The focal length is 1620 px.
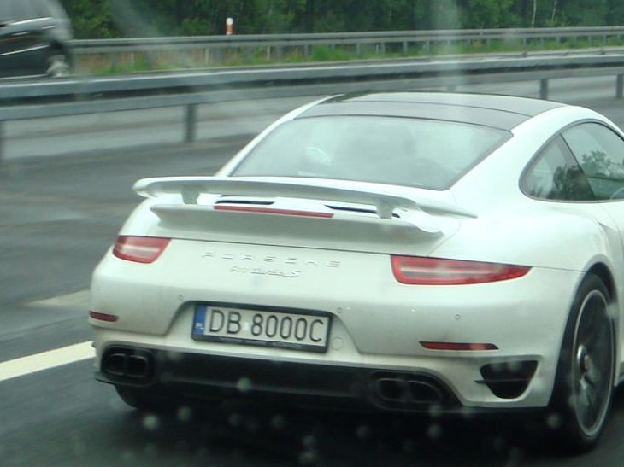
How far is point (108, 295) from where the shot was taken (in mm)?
5712

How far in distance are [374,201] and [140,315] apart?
901mm

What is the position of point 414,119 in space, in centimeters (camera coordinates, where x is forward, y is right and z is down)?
(634, 40, -45)

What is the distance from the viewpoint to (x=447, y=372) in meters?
5.33

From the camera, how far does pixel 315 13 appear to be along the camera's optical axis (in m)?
64.5

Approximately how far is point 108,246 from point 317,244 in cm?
583

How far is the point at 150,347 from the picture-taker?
18.3 feet

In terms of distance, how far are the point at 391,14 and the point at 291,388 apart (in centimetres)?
6222

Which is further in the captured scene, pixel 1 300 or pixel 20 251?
pixel 20 251

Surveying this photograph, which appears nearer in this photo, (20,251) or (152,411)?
(152,411)

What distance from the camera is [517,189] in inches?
231

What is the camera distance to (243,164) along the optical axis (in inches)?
250

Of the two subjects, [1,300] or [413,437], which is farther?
[1,300]

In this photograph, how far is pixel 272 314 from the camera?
5.41 meters

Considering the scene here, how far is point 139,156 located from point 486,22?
53.8 metres

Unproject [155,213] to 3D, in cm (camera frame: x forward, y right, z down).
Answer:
(578, -55, -7)

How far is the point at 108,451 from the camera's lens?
5699 millimetres

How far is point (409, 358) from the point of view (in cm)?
532

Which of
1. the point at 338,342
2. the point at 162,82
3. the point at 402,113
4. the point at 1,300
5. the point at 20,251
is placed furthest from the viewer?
the point at 162,82

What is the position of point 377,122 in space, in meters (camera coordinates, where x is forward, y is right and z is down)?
(6.36, 0.26, -0.44)

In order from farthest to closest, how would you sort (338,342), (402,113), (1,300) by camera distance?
(1,300), (402,113), (338,342)

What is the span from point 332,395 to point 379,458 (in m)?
0.43

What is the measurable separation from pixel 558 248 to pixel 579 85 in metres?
28.7
